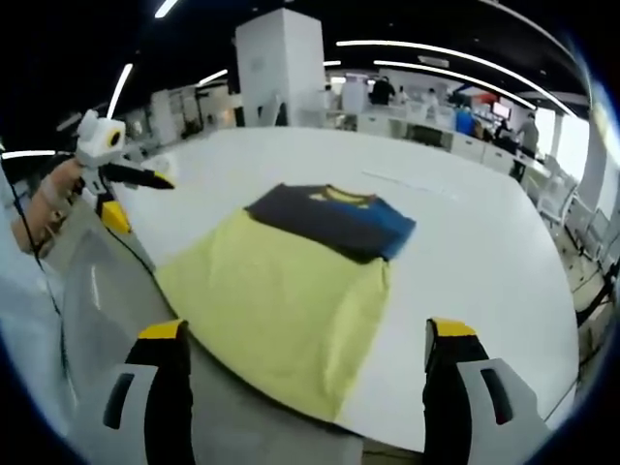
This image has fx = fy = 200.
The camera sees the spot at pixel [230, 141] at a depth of 113.9 cm.
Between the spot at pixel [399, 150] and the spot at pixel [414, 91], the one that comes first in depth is the spot at pixel [399, 150].
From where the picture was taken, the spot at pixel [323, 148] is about 83.0 cm away.
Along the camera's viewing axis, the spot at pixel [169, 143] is 459.7 cm out.
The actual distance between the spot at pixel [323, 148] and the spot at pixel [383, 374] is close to 83.6 cm.
